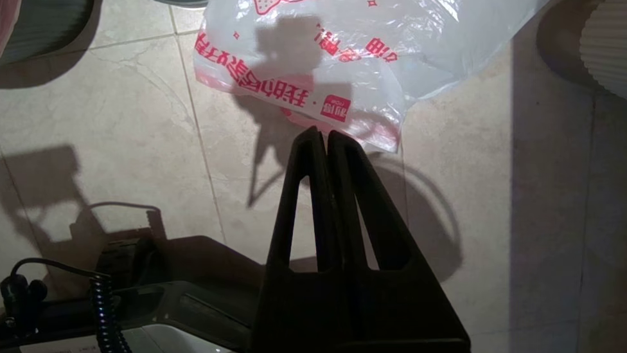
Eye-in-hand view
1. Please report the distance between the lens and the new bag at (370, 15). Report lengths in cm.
47.3 centimetres.
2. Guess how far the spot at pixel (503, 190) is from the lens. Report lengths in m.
0.698 metres from the camera.
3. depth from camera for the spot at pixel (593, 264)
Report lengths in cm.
I'd estimate 75.9 centimetres.
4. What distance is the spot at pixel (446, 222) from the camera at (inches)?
About 27.9 inches from the camera.
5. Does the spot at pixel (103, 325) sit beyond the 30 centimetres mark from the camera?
Yes.
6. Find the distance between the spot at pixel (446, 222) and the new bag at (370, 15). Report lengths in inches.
Somewhere around 15.2 inches.
